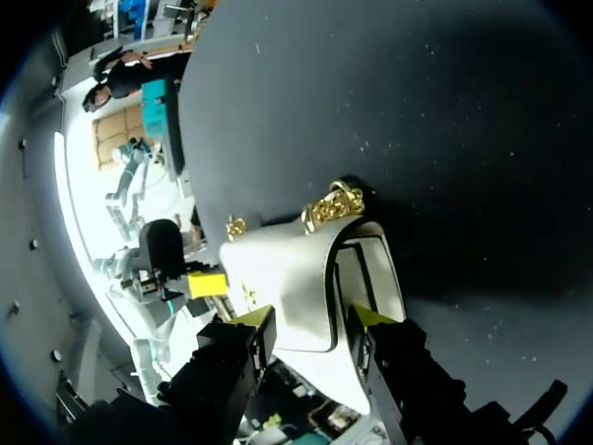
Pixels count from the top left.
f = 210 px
Q1. The point at column 148, row 239 or the bag at column 292, row 270: which one is farther away from the camera?
A1. The point at column 148, row 239.

Q2. Depth estimate for the point at column 290, row 289, please. A rough figure will do. Write numbers in words.
A2. Eleven centimetres.

Q3. Which is the more distant of the point at column 295, row 175 and the point at column 212, row 249?
A3. The point at column 212, row 249.

Q4. Depth reading at the point at column 425, row 103? A rough figure will do. Write numbers in words.
A4. Seven centimetres.

